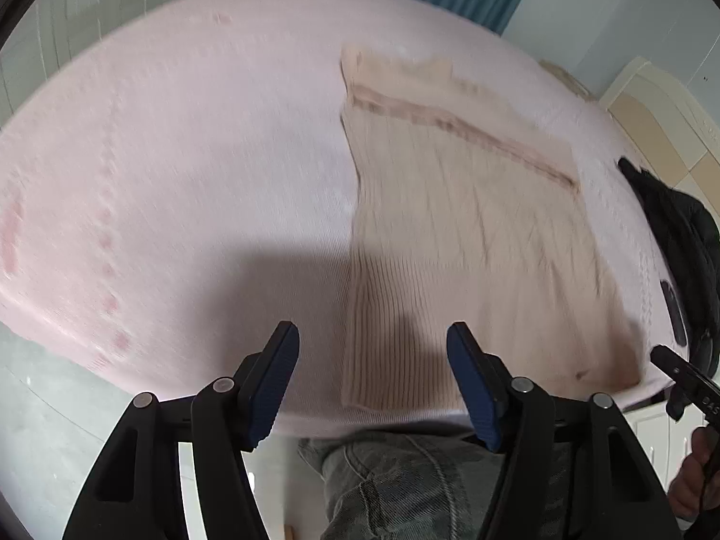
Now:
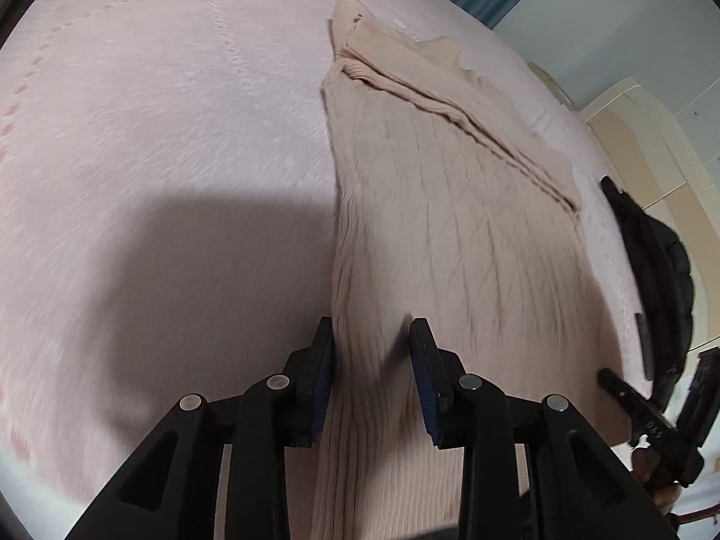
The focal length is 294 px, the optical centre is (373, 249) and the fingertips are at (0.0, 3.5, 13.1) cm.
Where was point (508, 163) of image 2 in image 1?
[498, 152]
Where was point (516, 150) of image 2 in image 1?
[507, 140]
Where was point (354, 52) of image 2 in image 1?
[360, 84]
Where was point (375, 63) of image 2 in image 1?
[377, 89]
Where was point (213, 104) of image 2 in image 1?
[259, 138]
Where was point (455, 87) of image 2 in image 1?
[445, 99]
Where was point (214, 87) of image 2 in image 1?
[258, 125]
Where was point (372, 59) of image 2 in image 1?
[374, 87]
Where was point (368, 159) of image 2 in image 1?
[379, 165]
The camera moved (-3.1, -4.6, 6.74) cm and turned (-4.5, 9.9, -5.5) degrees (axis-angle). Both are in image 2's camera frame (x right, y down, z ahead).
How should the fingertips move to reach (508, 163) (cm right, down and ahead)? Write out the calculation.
Same point in image 1: (498, 152)
Lens distortion: noticeable, but triangulation still works here
With the camera's turn undone = (498, 152) rotated by (4.5, -9.9, 5.5) degrees = (453, 142)
Parallax in x = 453 - 508 = -55 px
Pixels from centre = 453 - 373 = 80 px
Depth = (focal length * move right - pixels from centre * move ahead) / parallax = (294 * (-3.1) - 80 * 6.74) / (-55) = (-911.4 - 539.2) / (-55) = -1450.6 / (-55) = 26.4 cm
Right of the camera ~ 13.6 cm
Down from the camera ~ -8.6 cm
From the fingertips = (right, down, depth) - fingertips = (13.6, -8.6, 26.4) - (0.0, 3.5, 13.1) = (13.6, -12.1, 13.3) cm
Between the fingers? no
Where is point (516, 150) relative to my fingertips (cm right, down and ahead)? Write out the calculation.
Same point in image 1: (507, 140)
Lens distortion: noticeable, but triangulation still works here
With the camera's turn undone = (507, 140) rotated by (4.5, -9.9, 5.5) degrees = (463, 132)
Parallax in x = 463 - 516 = -53 px
Pixels from centre = 463 - 373 = 90 px
Depth = (focal length * move right - pixels from centre * move ahead) / parallax = (294 * (-3.1) - 90 * 6.74) / (-53) = (-911.4 - 606.6) / (-53) = -1518 / (-53) = 28.6 cm
Right of the camera ~ 15.9 cm
Down from the camera ~ -11.1 cm
From the fingertips = (right, down, depth) - fingertips = (15.9, -11.1, 28.6) - (0.0, 3.5, 13.1) = (15.9, -14.6, 15.5) cm
Between the fingers? no
